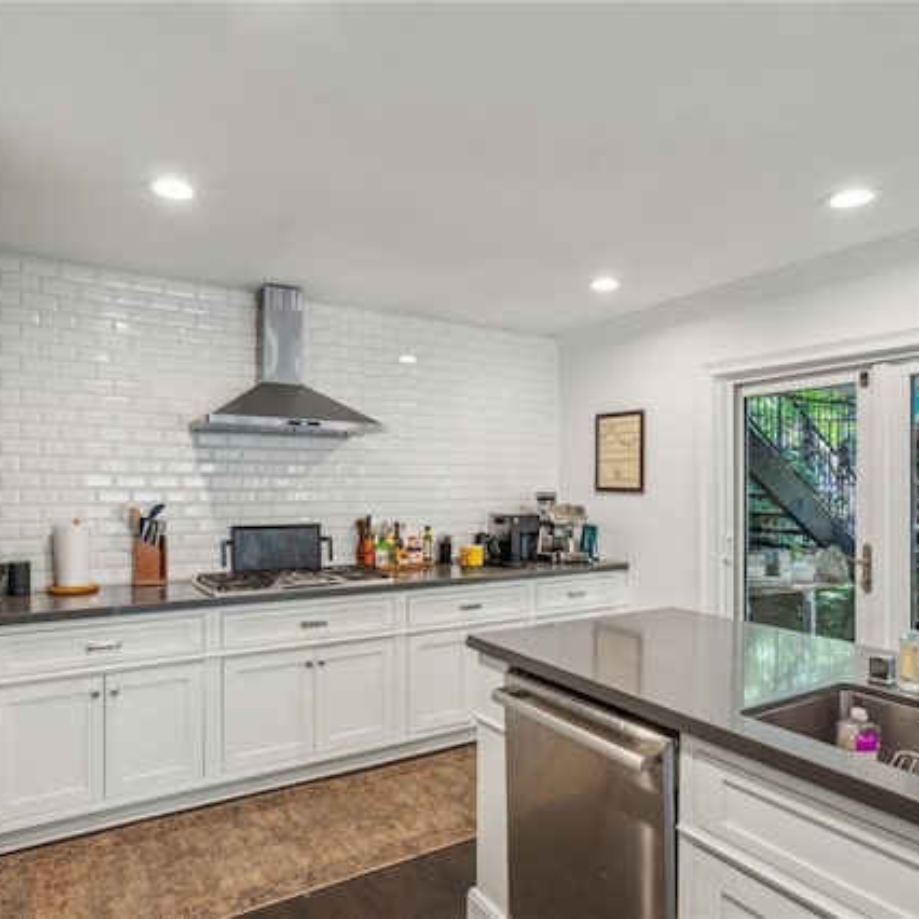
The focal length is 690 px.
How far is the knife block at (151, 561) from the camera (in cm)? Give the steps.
Endpoints: (140, 537), (140, 587)
Actual size ≈ 23.3 cm
Size in pixels = 587 - 537 = 50 px
Depth = focal length · actual size / size in pixels = 690 · 23.3 / 50 = 321.5 cm
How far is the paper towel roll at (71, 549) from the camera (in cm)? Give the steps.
Endpoints: (70, 519), (72, 587)
Actual size ≈ 29.6 cm
Size in pixels = √((72 - 70)² + (587 - 519)²) = 68 px
Depth = focal length · actual size / size in pixels = 690 · 29.6 / 68 = 300.4 cm
